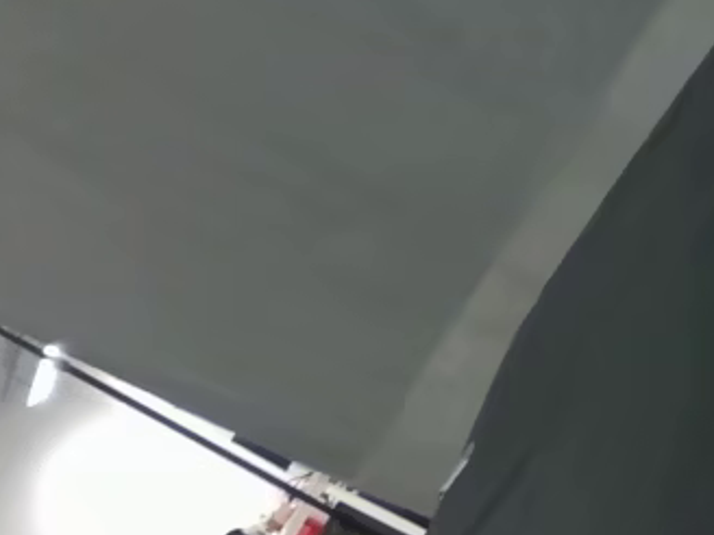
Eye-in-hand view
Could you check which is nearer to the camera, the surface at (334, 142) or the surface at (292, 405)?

the surface at (334, 142)

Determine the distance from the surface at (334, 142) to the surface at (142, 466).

about 17.3 feet

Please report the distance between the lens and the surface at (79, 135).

about 6.5 feet

